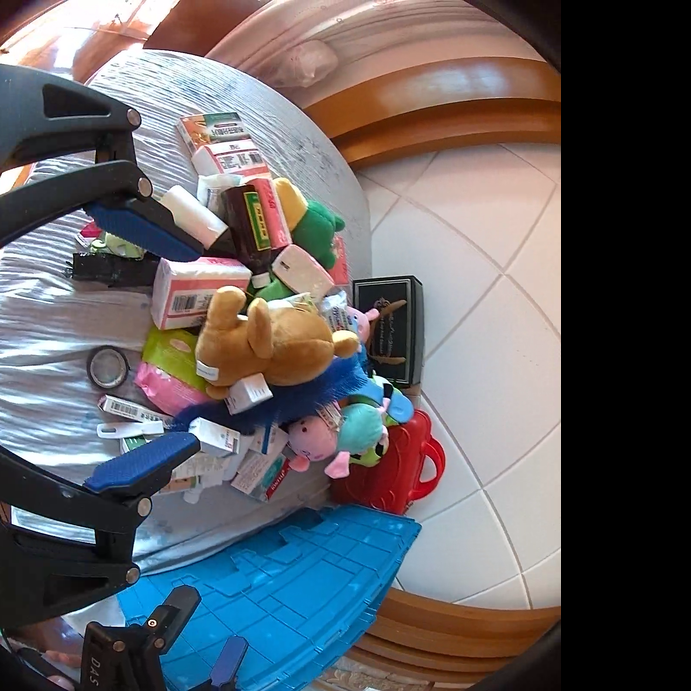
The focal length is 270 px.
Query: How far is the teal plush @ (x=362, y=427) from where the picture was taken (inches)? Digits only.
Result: 16
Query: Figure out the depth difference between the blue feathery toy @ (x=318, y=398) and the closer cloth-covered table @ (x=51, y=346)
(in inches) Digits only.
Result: 6
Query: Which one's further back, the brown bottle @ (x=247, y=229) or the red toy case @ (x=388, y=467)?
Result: red toy case
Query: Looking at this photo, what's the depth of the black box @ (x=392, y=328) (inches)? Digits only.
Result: 24
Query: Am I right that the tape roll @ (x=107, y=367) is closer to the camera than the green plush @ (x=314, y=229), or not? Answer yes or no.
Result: yes
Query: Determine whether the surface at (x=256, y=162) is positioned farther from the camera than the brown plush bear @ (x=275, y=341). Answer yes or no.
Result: yes
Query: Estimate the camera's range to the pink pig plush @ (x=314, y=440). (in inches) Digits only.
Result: 15
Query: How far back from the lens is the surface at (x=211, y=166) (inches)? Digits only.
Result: 13
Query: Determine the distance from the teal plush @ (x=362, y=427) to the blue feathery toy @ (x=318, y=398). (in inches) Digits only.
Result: 4
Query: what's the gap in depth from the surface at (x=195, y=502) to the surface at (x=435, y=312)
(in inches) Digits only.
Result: 11
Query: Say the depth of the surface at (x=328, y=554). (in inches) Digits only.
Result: 14
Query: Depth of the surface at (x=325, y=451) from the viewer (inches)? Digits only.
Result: 16
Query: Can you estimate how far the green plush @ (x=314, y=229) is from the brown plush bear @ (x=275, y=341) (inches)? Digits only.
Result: 10
